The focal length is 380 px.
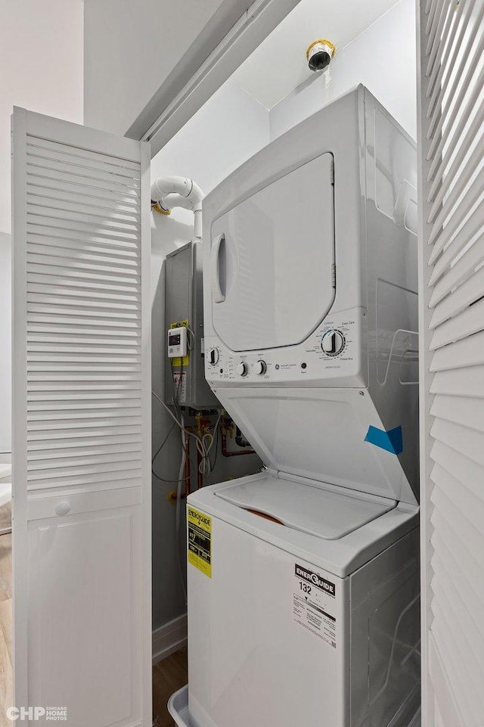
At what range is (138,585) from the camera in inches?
59.9

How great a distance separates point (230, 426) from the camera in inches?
94.3

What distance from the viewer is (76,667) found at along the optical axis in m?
1.38

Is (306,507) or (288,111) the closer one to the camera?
(306,507)

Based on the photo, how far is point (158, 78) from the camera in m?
1.36

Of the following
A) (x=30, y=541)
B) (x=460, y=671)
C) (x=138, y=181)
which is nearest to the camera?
(x=460, y=671)

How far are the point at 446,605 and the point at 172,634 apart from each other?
201 centimetres

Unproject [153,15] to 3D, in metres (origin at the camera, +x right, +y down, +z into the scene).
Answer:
(-0.31, -1.24, 1.37)

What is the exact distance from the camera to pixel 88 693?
1.40 meters

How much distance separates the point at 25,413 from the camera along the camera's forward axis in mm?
1330

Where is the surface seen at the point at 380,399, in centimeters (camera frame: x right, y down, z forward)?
(42, 11, 116)

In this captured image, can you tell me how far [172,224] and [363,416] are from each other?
1.73 m

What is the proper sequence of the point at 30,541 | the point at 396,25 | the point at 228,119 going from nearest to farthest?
the point at 30,541
the point at 396,25
the point at 228,119

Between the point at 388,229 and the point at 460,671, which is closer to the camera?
the point at 460,671

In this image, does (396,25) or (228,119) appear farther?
(228,119)

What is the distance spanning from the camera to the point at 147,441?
5.13 feet

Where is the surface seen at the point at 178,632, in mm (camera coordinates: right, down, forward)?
(-364, 1529, 2188)

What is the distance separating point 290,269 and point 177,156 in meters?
1.52

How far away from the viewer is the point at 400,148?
1287 millimetres

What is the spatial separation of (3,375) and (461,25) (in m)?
5.05

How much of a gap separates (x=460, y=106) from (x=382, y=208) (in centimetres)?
61

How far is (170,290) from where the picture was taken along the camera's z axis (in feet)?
7.45

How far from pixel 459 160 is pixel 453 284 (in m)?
0.18
